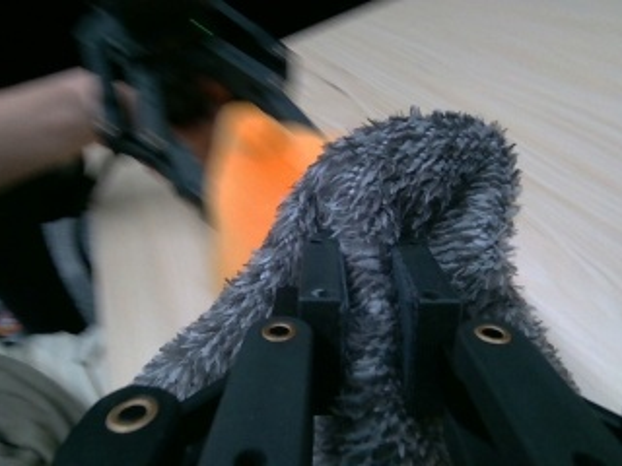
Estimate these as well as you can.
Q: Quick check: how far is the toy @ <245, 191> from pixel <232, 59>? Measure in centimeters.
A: Somewhere around 10.5 cm.
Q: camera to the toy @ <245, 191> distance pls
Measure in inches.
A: I'd say 5.3 in.
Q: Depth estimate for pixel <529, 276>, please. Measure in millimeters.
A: Roughly 220 mm.
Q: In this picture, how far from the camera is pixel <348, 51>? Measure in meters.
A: Close to 0.503 m.
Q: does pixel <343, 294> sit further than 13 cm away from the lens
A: Nope.
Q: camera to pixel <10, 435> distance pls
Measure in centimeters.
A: About 29.6 cm from the camera.
